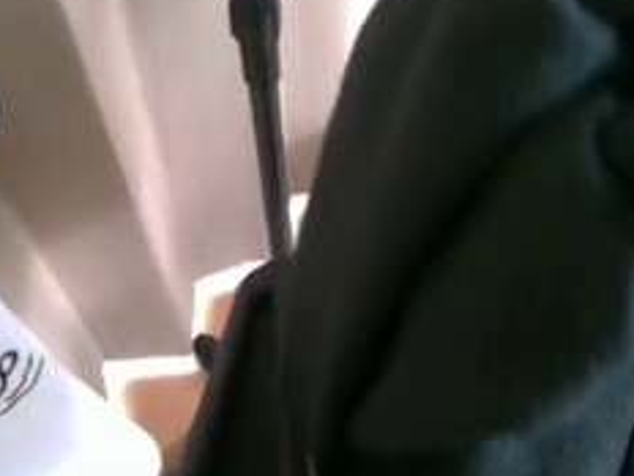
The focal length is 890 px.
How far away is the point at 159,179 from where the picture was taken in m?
1.124

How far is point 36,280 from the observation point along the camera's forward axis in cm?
106.3

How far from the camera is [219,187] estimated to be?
4.113 feet

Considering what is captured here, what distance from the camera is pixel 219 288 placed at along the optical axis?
1.414m

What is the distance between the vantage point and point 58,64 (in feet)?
2.632

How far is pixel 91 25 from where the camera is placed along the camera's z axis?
2.613 ft

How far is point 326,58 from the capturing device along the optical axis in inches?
49.26
